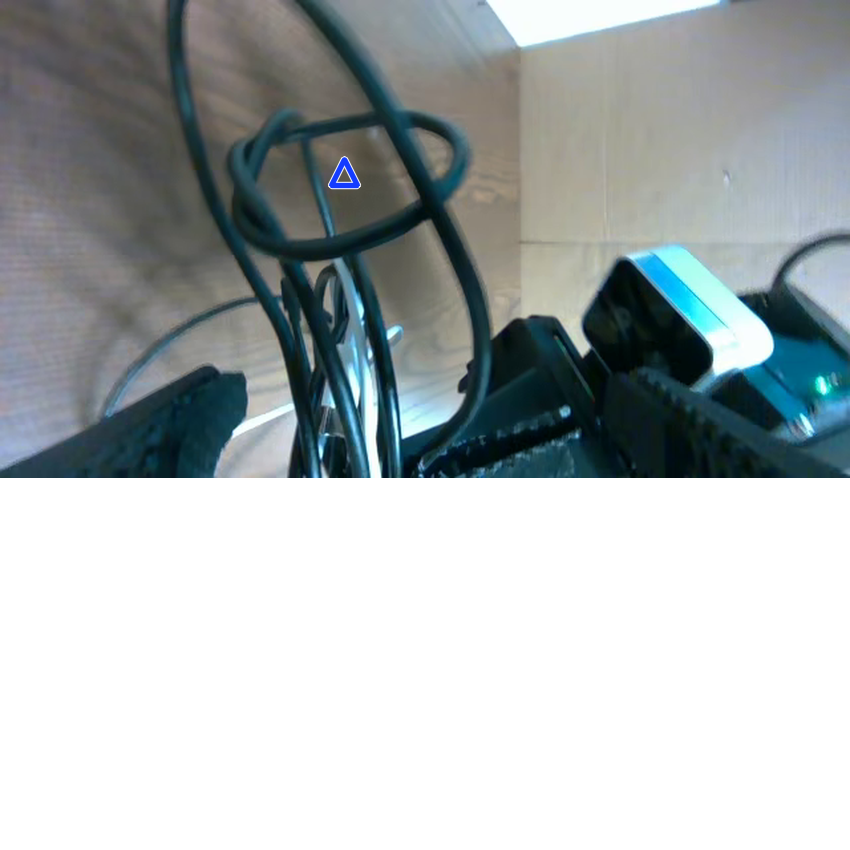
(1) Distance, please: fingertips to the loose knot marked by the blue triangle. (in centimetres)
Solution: 32.3
